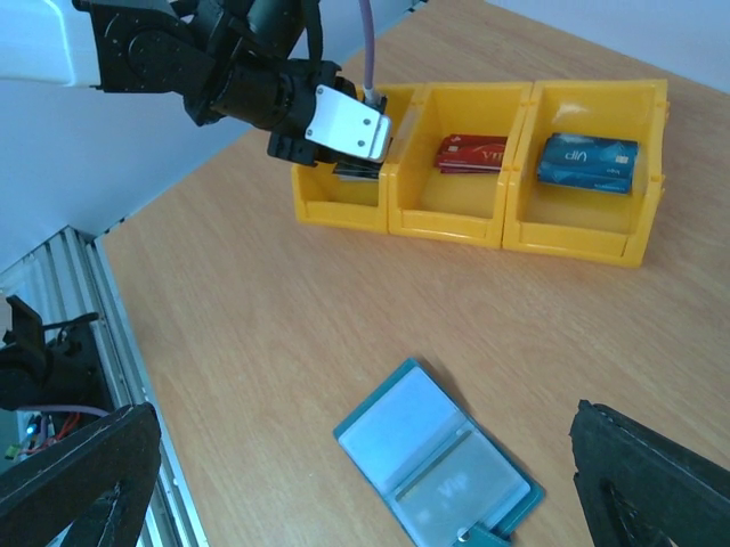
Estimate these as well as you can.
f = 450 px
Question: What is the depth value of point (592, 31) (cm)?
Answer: 56.9 cm

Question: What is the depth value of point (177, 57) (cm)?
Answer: 31.2 cm

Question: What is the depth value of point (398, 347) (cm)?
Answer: 44.8 cm

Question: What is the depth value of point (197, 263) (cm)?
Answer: 59.5 cm

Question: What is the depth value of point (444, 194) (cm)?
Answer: 52.5 cm

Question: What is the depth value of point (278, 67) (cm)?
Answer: 36.9 cm

